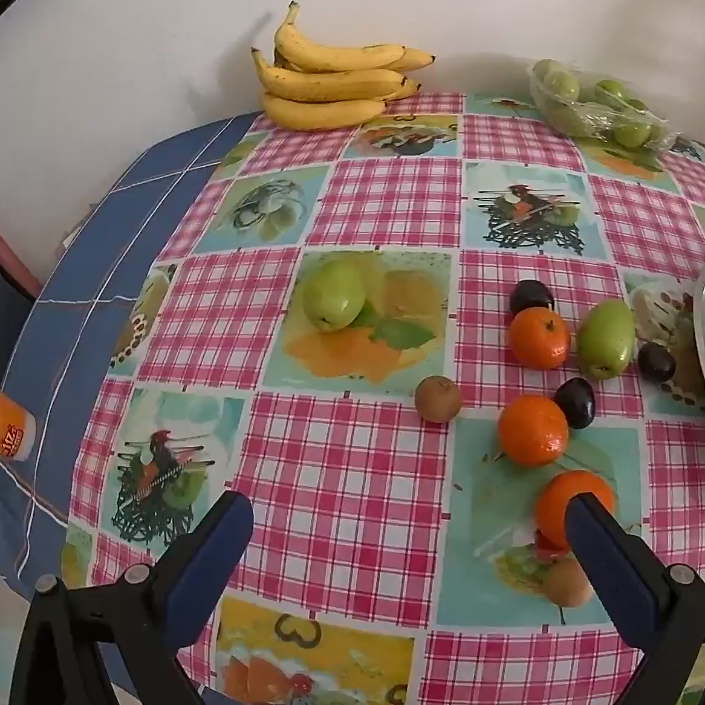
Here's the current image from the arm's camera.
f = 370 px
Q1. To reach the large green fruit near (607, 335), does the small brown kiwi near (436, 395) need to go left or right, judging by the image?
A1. Right

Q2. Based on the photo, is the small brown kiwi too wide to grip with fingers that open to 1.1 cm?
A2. Yep

